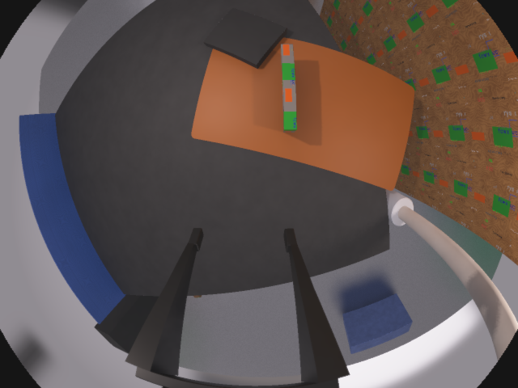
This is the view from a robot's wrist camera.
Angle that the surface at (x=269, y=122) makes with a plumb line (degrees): 90
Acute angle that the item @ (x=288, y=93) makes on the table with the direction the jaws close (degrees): 89
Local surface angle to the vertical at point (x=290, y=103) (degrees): 90
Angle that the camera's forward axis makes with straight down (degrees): 17
